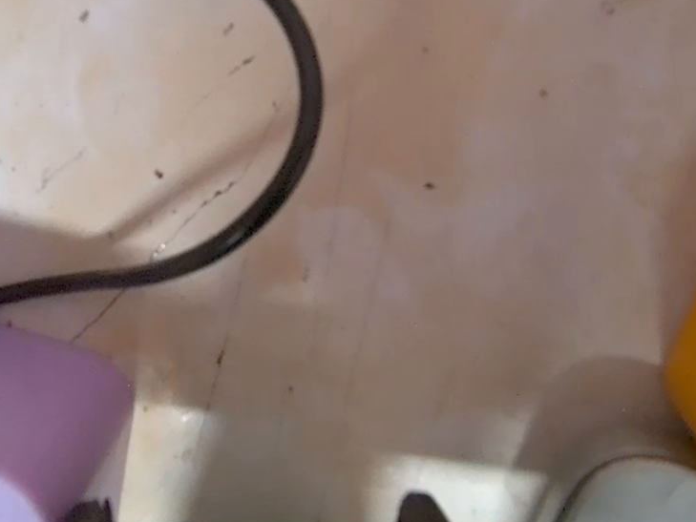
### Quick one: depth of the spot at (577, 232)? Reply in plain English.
Relative to the camera, the spot at (577, 232) sits at a depth of 10.3 centimeters.

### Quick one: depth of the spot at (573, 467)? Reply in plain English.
Relative to the camera, the spot at (573, 467) sits at a depth of 10.8 centimeters.

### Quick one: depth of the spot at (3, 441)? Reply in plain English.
Relative to the camera, the spot at (3, 441) sits at a depth of 8.9 centimeters.

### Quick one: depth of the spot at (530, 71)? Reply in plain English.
Relative to the camera, the spot at (530, 71) sits at a depth of 9.5 centimeters.

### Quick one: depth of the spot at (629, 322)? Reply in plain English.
Relative to the camera, the spot at (629, 322) sits at a depth of 10.7 centimeters.

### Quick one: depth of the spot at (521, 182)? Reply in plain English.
Relative to the camera, the spot at (521, 182) sits at a depth of 10.1 centimeters.

